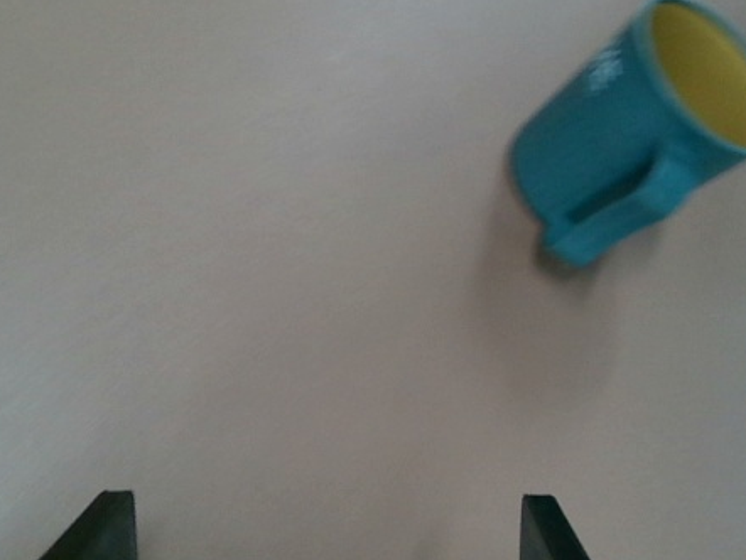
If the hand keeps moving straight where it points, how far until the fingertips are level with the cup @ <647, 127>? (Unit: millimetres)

109 millimetres

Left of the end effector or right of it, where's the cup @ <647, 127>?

right

